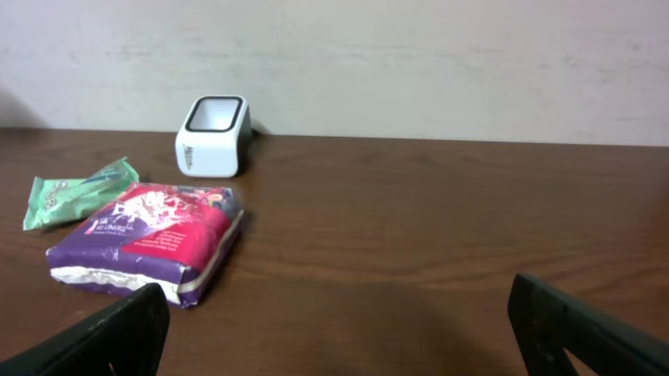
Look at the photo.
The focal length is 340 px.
where is the teal packet relative to the camera? answer as x, y, z in mm, using x right, y down, z forward.

(-302, 14, 383)

Hey, could you tell me where the red-and-purple package sits relative to the gripper camera? Give me x, y, z in mm, with the axes defined as x right, y down, z forward.

(-149, 45, 288)

